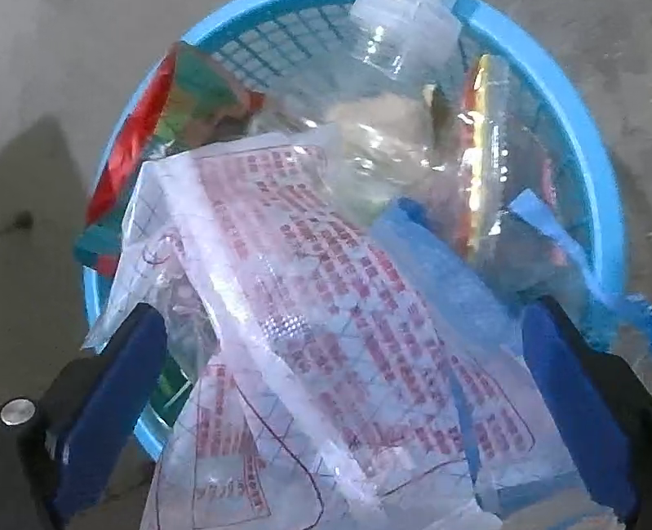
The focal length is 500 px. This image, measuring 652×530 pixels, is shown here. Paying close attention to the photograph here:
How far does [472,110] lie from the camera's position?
0.16 m

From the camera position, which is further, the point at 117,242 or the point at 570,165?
the point at 117,242

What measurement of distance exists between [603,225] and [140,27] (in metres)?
0.58

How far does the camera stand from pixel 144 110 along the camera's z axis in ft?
0.74

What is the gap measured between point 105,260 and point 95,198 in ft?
0.10

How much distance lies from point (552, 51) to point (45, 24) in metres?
0.74

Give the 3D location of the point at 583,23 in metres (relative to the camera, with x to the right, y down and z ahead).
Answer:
(0.209, -0.187, 0.332)

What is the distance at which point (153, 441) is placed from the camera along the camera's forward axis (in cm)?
22.4

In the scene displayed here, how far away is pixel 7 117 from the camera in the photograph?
678mm

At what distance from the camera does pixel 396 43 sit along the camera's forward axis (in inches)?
6.33

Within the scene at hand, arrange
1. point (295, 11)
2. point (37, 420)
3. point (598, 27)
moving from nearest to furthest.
point (37, 420) → point (295, 11) → point (598, 27)

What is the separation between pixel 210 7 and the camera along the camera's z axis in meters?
0.50

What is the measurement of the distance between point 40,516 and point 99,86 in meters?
0.63

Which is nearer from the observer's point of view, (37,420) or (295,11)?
(37,420)

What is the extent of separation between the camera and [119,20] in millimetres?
564

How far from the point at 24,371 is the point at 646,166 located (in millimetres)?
779

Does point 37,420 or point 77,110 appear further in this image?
point 77,110

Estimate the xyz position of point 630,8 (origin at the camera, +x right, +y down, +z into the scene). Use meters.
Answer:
(0.249, -0.197, 0.313)

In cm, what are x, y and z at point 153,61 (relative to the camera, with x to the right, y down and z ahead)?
(-20.6, -23.1, 53.0)

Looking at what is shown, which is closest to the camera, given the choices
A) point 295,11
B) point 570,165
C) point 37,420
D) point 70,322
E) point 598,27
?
point 37,420

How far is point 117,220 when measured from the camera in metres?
0.23

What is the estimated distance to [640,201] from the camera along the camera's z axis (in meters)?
0.32

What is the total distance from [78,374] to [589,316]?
144 millimetres
